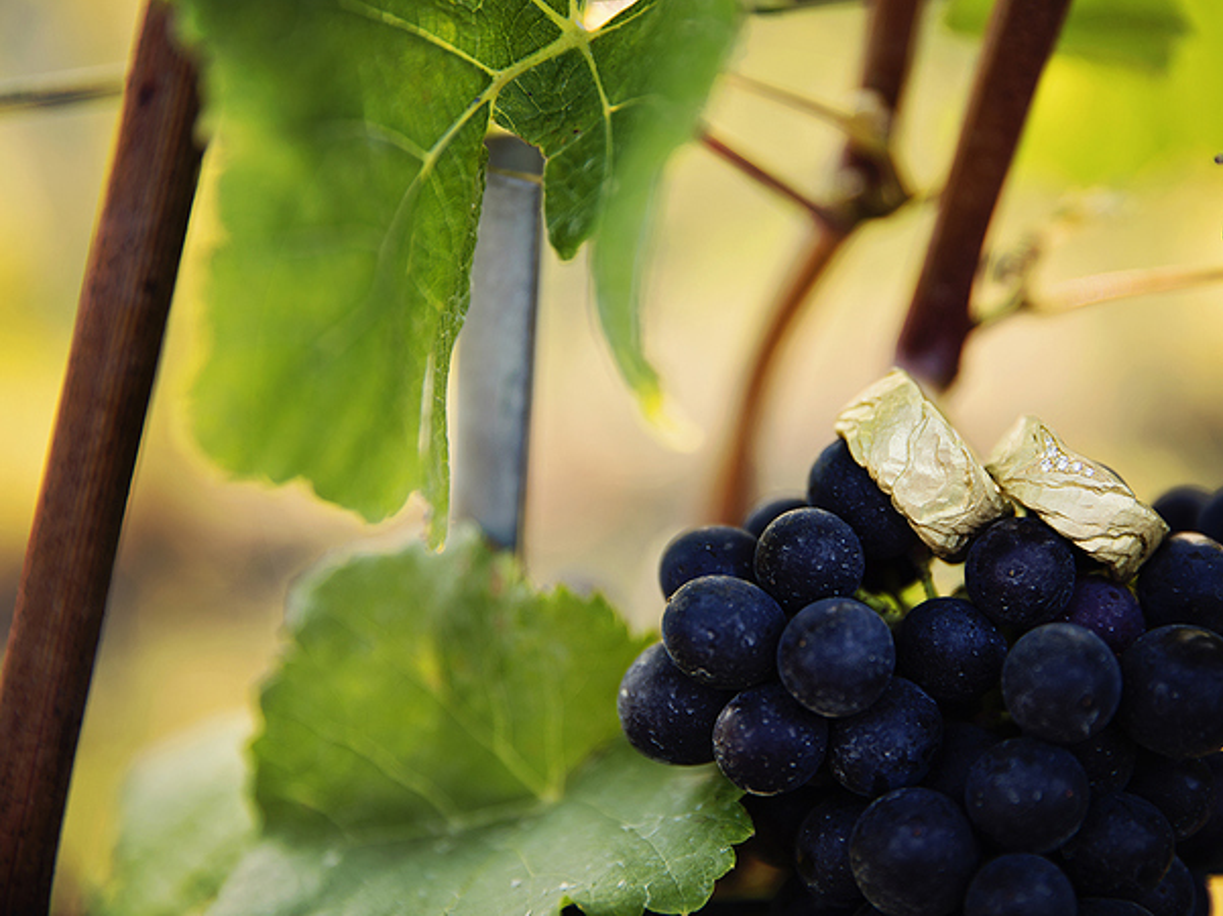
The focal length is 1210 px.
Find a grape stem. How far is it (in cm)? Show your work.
Location: (768, 178)
Endpoints: (699, 135), (837, 222)
Apparent size = √((837 − 699)² + (222 − 135)²) = 163 px
Actual size ≈ 2.5 cm
Distance from the camera = focal length × actual size ÷ apparent size = 1210 × 2.5 ÷ 163 = 18.6 cm
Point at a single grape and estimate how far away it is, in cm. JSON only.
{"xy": [1183, 691], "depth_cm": 12.3}
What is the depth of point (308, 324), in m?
0.118
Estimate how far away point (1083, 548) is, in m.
0.134
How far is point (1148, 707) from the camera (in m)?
0.125
